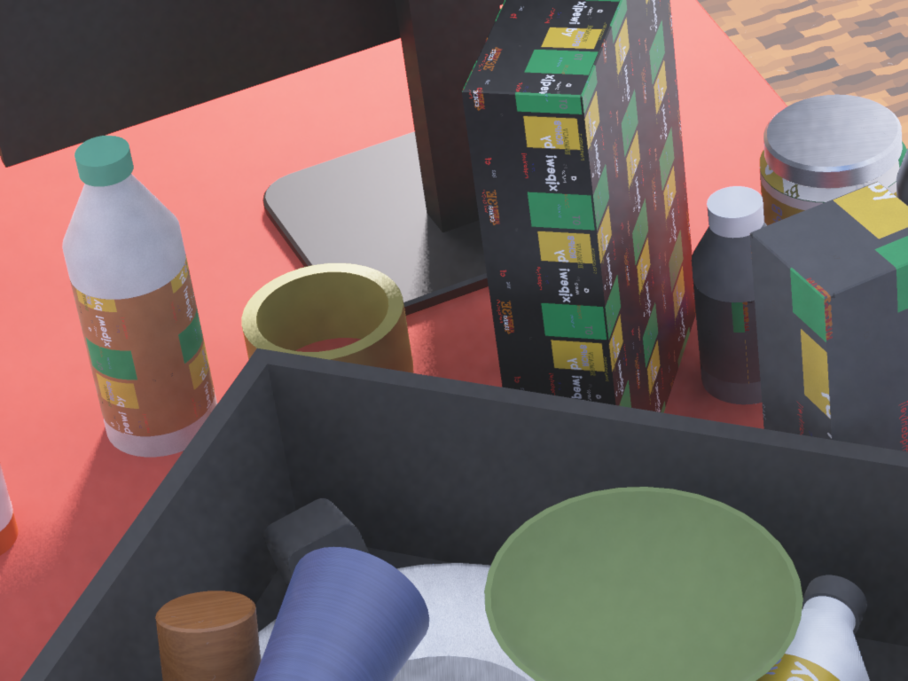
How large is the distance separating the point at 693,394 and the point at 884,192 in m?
0.243

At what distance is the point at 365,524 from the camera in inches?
62.91

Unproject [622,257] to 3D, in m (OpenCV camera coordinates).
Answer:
(0.086, -0.043, 1.548)

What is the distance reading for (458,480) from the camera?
1551 millimetres

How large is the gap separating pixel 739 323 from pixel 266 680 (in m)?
0.401

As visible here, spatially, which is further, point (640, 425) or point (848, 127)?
point (848, 127)

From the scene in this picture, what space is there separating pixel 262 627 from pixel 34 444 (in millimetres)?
225

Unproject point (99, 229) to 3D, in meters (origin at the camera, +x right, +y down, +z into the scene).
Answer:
(-0.190, -0.060, 1.617)

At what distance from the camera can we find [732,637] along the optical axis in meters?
1.398

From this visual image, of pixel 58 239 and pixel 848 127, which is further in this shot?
pixel 58 239

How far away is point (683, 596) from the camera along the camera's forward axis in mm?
1421

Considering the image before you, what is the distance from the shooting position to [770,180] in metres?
1.697

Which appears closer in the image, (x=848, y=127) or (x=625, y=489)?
(x=625, y=489)

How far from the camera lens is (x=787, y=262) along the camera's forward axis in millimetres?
1442

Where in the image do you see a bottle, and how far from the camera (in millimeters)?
(136, 307), 1634 millimeters

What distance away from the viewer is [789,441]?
4.770ft

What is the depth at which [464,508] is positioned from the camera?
1.562m

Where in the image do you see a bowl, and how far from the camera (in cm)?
(643, 590), 142.4 cm

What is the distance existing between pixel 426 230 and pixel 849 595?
1.584 feet
